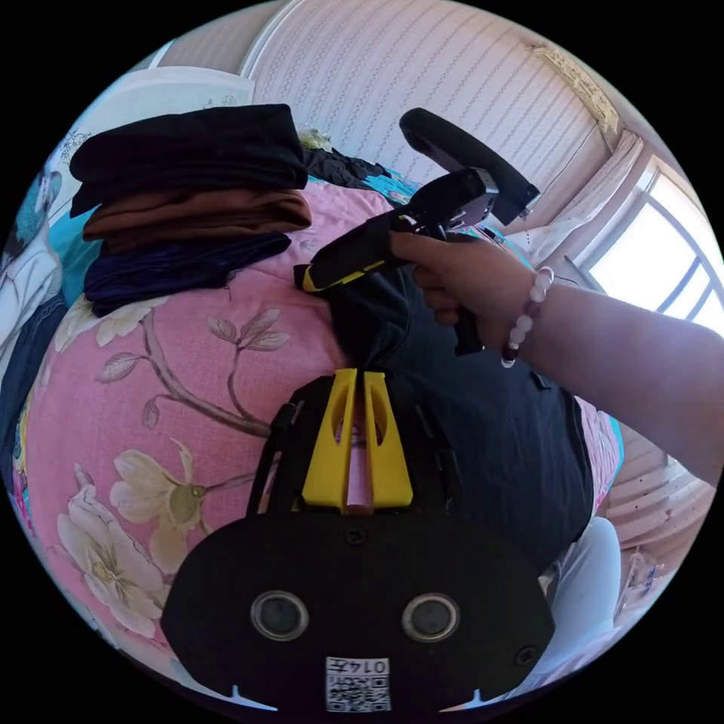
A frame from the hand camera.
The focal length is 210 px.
How much further from the camera does the spot at (174, 386) appear to be than the spot at (423, 472)? (Unit: inches)
1.3

What's the camera's distance to the spot at (441, 338)? (Unit: inches)
8.7

Need depth of the spot at (204, 289) from the camera. (Unit: inches)
5.8

I wonder if the spot at (180, 385) is further away from the camera than the spot at (455, 427). (Y/N)
N

At what distance from the camera does the spot at (191, 474) appear? (Unit: inches)
3.3

Q: distance between the spot at (191, 474) and the spot at (423, 472)? (Unit: inches)
4.6

